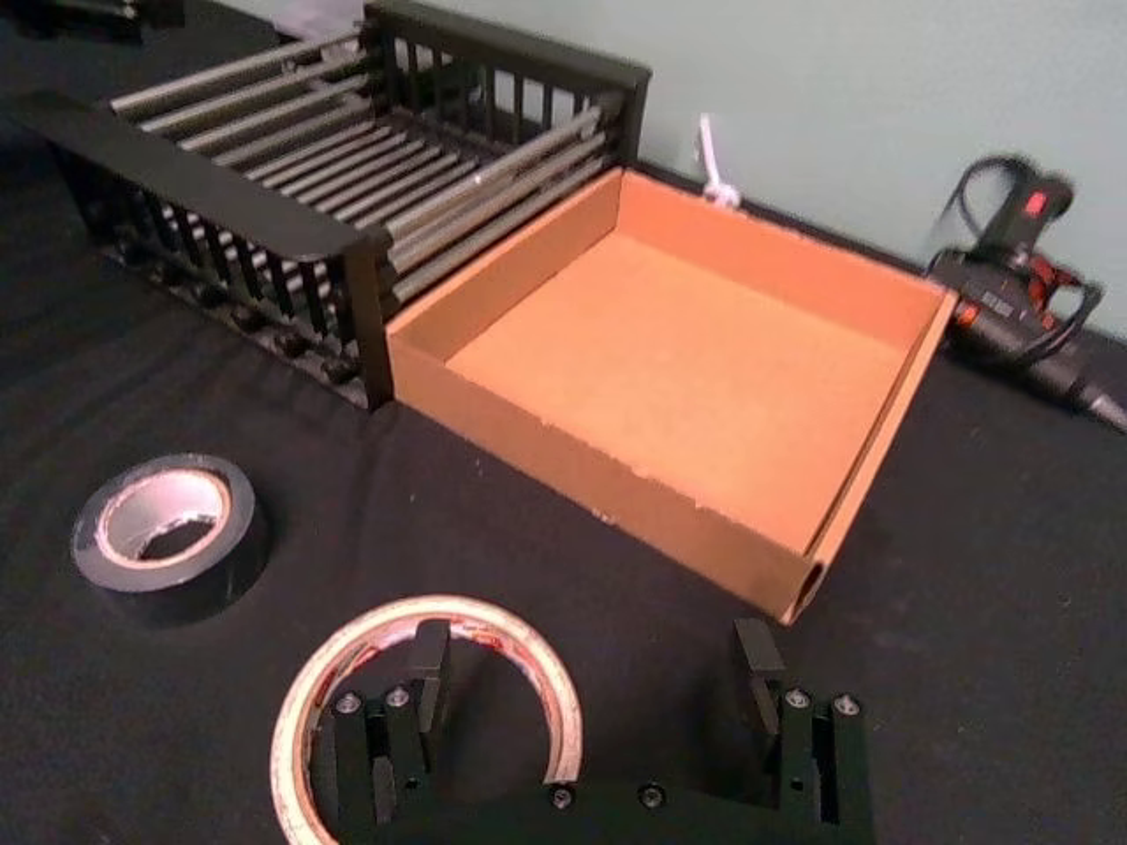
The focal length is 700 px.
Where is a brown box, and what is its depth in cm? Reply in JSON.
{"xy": [701, 370], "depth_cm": 34.9}
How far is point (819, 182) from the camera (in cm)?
45.6
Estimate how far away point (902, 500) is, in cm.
29.9
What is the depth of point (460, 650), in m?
0.24
